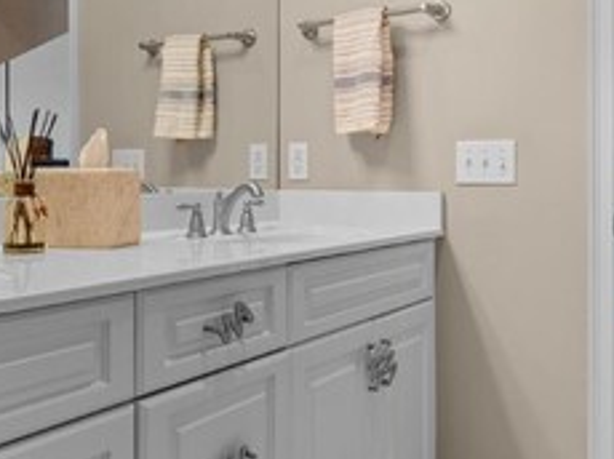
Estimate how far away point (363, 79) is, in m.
2.064
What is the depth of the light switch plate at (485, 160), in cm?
196.7
